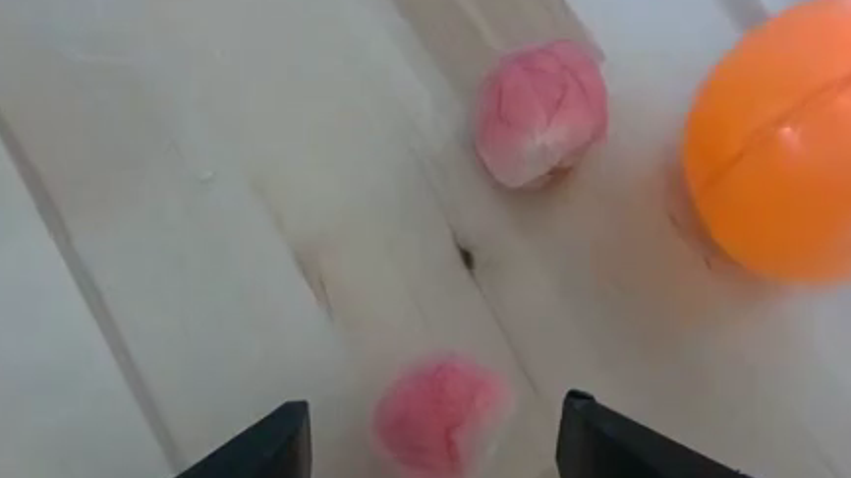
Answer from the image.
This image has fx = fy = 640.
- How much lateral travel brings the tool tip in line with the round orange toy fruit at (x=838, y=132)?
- 6.8 centimeters to the right
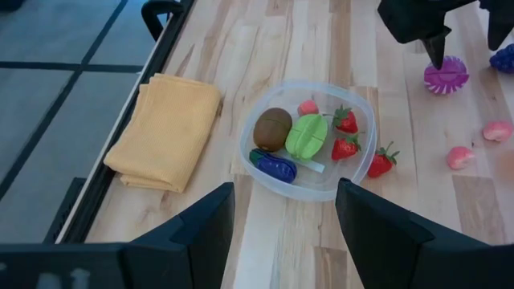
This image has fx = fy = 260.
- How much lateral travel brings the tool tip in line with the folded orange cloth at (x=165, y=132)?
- 15.9 centimeters to the left
